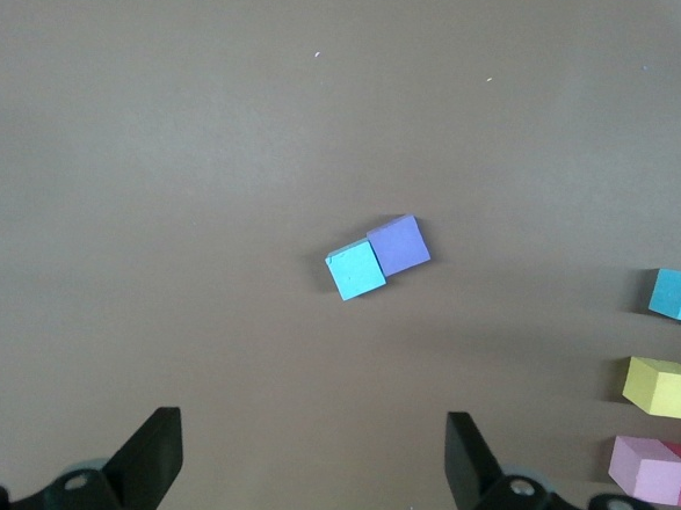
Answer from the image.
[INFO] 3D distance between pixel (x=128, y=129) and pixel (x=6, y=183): 196 mm
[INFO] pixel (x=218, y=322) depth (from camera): 645 mm
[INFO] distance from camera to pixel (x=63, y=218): 637 mm
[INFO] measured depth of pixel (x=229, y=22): 596 mm
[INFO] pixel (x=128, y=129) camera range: 618 mm
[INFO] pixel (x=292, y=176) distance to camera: 616 mm
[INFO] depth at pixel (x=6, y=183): 635 mm
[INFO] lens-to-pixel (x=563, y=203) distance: 604 mm
